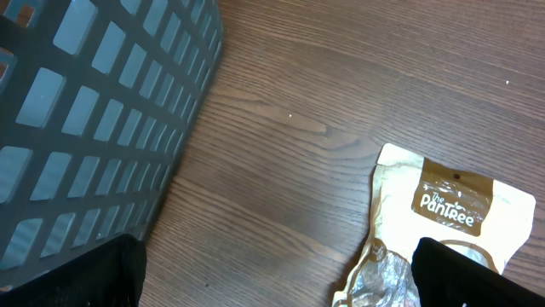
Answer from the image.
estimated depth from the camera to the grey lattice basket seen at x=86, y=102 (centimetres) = 15
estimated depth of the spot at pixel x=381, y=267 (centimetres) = 27
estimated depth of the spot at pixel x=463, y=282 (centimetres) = 7
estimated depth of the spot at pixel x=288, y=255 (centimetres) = 31
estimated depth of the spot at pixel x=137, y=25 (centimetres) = 17
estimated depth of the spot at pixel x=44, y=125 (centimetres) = 13
